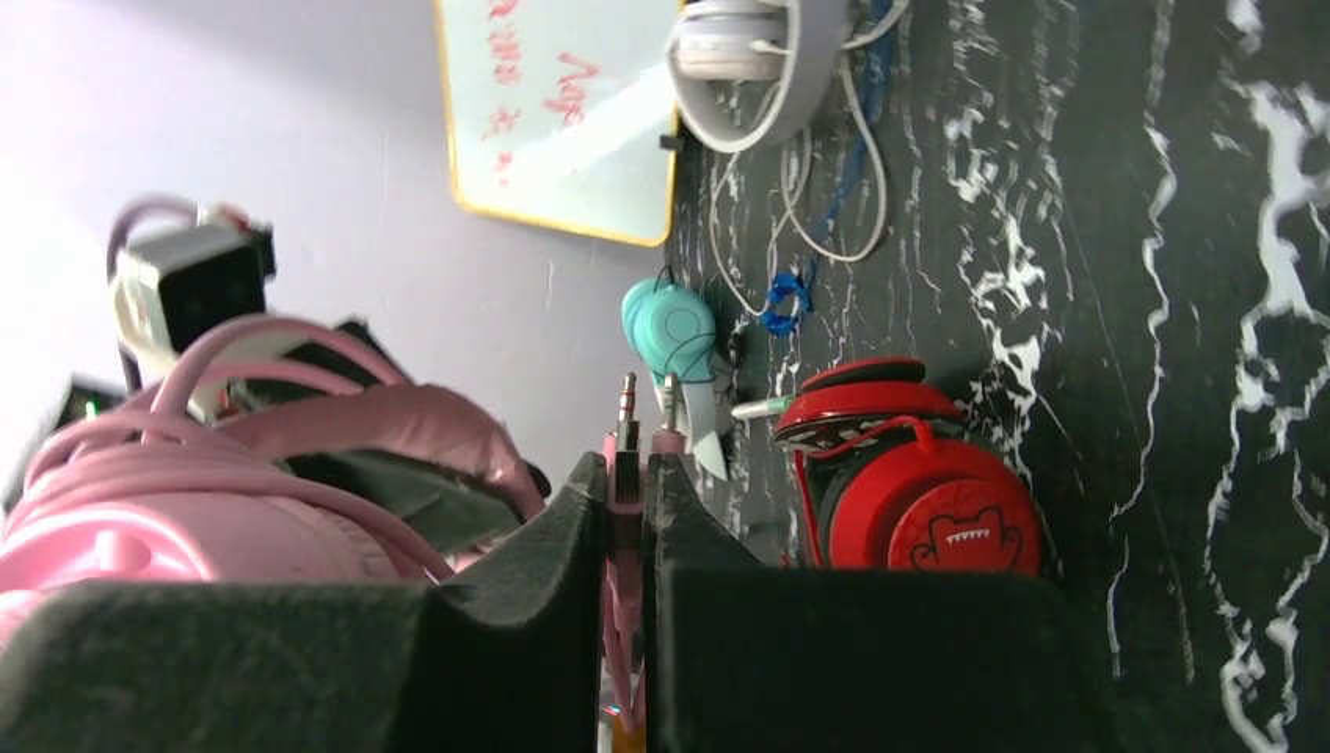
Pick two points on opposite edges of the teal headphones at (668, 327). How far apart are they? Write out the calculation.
Physical size ~ 9.0 cm
Edges: (666, 282), (670, 373)
Size in pixels = sqrt((670 - 666)**2 + (373 - 282)**2) = 91 px
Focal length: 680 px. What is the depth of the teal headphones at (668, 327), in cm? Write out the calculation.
Distance from the camera = focal length * physical size / size in pixels = 680 * 9.0 / 91 = 67.3 cm
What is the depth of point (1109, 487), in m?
0.246
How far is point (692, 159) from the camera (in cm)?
70.9
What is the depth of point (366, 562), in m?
0.169
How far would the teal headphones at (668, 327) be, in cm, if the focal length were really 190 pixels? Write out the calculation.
Distance from the camera = focal length * physical size / size in pixels = 190 * 9.0 / 91 = 18.8 cm
